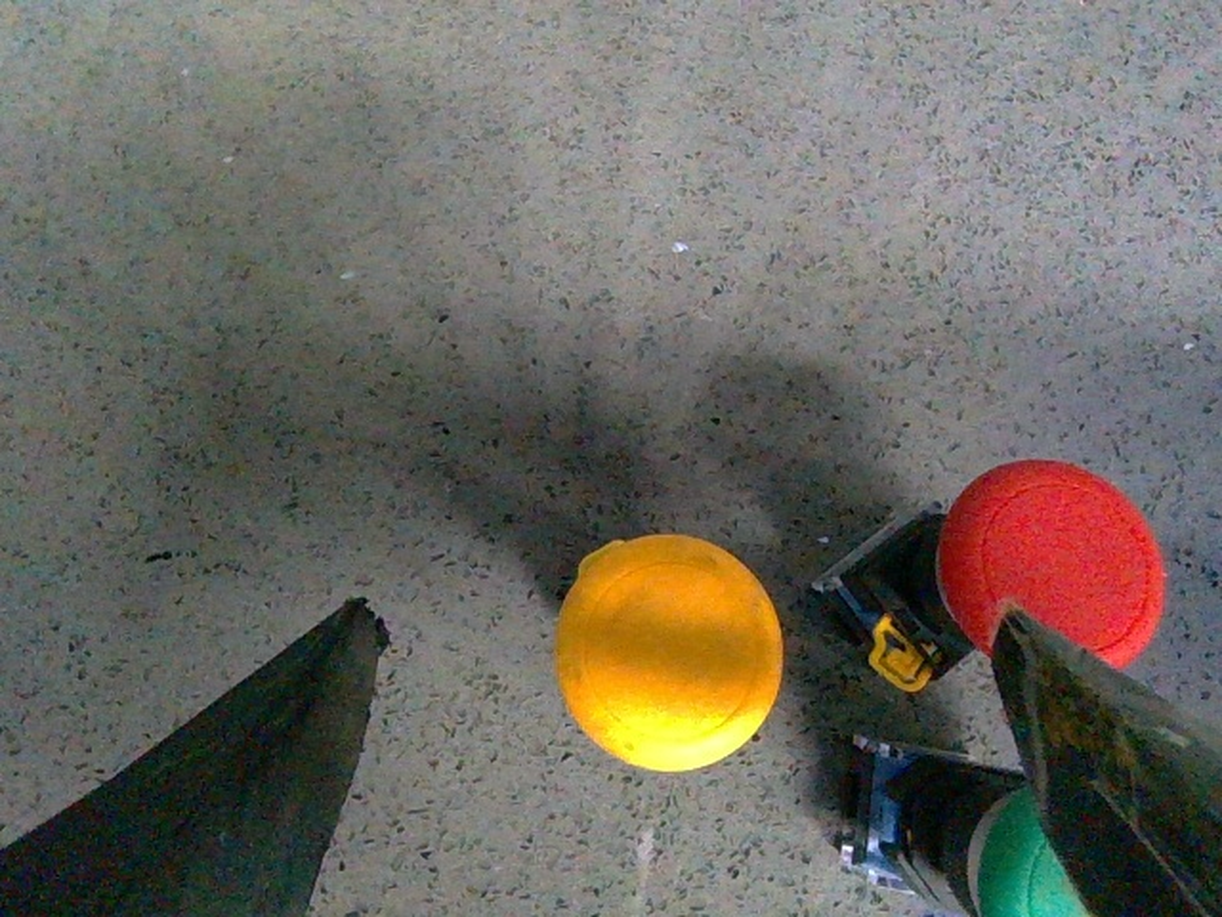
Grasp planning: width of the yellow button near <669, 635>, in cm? Approximately 3.8 cm.
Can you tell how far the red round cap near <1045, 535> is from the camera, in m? 0.129 m or so.
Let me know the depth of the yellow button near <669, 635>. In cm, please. Approximately 12.6 cm.
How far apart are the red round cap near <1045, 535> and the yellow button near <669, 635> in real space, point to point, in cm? Around 6.6 cm, point to point.
